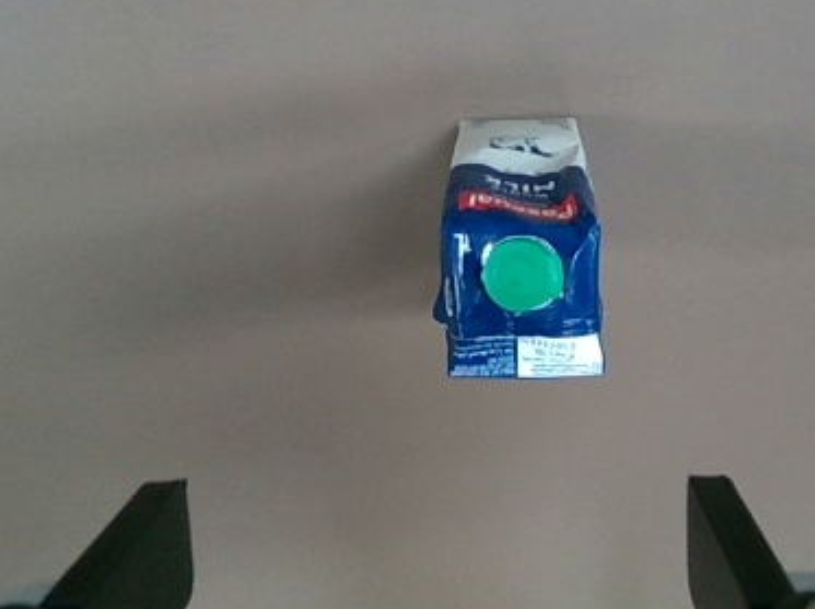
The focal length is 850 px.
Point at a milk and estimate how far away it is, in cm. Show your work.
Pixel: (523, 280)
Edges: (442, 247), (599, 247)
Size in the image = 599 - 442 = 157 px
Real size ≈ 6.8 cm
Distance from the camera = focal length · real size / size in the image = 850 · 6.8 / 157 = 36.8 cm
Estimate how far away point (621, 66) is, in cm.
53.5
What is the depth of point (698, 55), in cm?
53.4
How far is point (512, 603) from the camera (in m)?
0.635
